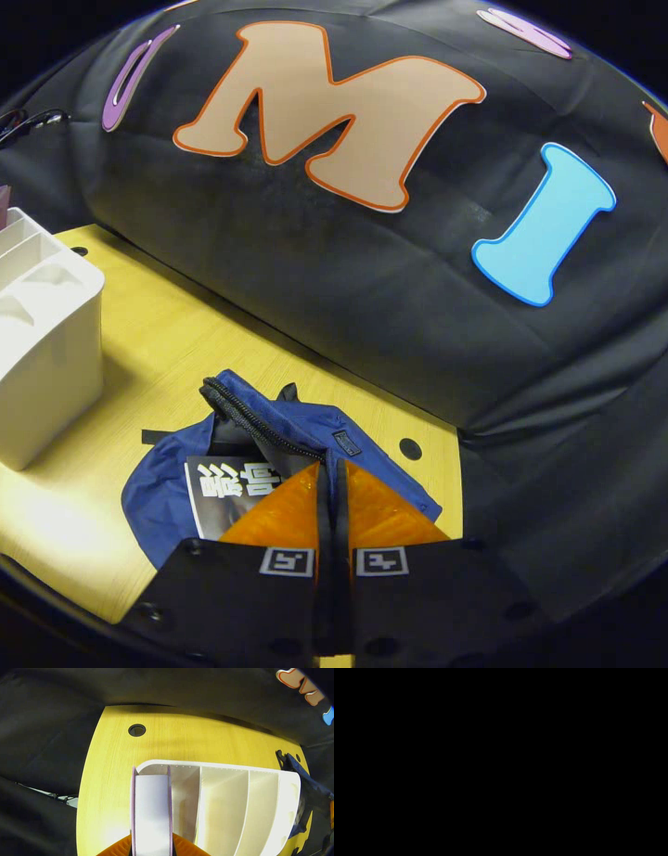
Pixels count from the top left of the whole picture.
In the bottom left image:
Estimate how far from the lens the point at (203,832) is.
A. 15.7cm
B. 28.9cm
B
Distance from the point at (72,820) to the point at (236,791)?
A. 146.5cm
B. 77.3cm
B
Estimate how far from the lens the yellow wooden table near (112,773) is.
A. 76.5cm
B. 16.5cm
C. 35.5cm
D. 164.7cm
C
